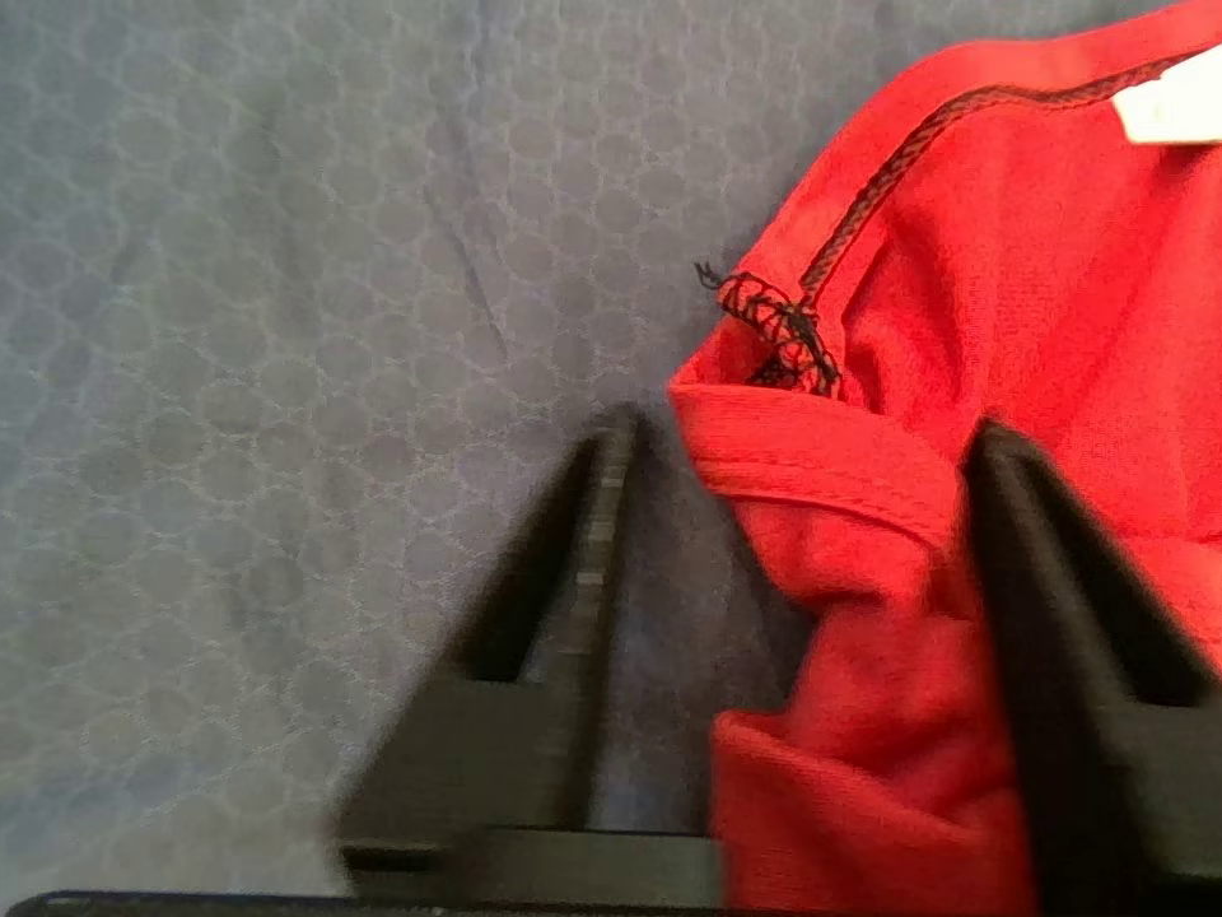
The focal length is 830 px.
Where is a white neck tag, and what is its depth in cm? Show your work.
Pixel: (1214, 99)
Edge pixels: (1198, 55), (1204, 143)
Apparent size = sqrt((1204 - 1198)^2 + (143 - 55)^2) = 88 px
True size ≈ 1.1 cm
Depth = focal length * true size / apparent size = 830 * 1.1 / 88 = 10.4 cm
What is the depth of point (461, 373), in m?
0.116
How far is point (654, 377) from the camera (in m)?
0.123
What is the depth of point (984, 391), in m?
0.104
